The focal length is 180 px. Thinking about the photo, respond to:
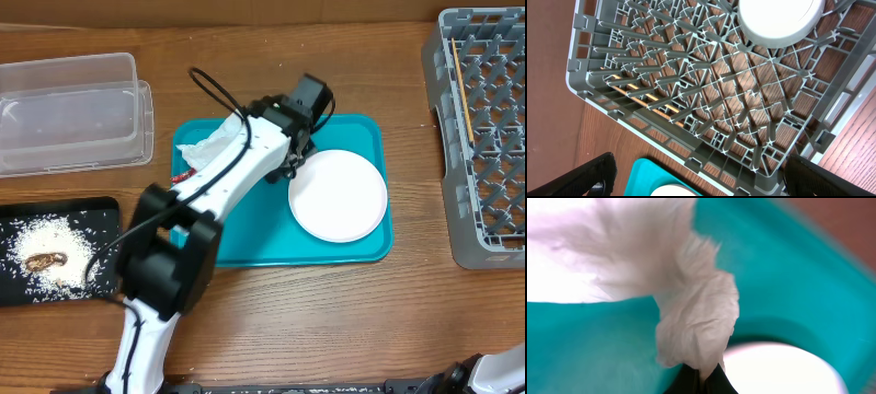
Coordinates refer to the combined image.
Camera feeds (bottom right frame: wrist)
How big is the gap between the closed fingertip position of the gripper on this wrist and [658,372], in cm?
7.3

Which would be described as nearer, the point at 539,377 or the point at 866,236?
the point at 539,377

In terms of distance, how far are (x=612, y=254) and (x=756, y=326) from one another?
0.419 feet

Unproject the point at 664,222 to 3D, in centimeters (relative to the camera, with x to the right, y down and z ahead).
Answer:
(-2.7, -5.2, 12.3)

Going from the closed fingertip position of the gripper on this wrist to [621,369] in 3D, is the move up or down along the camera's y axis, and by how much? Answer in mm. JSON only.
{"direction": "down", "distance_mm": 26}

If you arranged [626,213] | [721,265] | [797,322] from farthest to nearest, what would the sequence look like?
1. [797,322]
2. [721,265]
3. [626,213]

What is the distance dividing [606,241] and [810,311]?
17.8cm

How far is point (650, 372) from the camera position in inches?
5.87

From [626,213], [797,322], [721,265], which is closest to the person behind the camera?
[626,213]

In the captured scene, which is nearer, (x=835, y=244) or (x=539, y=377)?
(x=539, y=377)

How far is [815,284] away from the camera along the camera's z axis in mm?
158

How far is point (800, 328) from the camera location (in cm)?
16.6

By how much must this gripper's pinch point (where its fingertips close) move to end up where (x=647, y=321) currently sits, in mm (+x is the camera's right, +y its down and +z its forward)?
(-43, -14, 44)

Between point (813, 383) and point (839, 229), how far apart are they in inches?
5.72

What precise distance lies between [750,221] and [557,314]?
0.522ft

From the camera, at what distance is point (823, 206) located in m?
0.146

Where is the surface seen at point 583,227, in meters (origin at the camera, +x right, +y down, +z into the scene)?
(-0.076, -0.045, 0.112)

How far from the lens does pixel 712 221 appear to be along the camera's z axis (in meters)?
0.131

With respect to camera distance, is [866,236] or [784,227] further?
[866,236]

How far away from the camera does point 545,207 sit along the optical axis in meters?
0.111

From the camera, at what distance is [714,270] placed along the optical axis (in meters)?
0.136

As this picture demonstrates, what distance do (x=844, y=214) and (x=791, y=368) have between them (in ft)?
0.470

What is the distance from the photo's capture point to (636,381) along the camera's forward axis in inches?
5.85

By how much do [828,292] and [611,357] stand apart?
7.75 inches

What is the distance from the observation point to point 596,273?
12.0 cm

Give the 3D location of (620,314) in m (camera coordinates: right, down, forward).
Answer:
(-0.063, 0.014, 0.134)

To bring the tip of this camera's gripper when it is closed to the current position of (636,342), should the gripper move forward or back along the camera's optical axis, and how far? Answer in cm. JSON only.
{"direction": "forward", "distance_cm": 4.6}
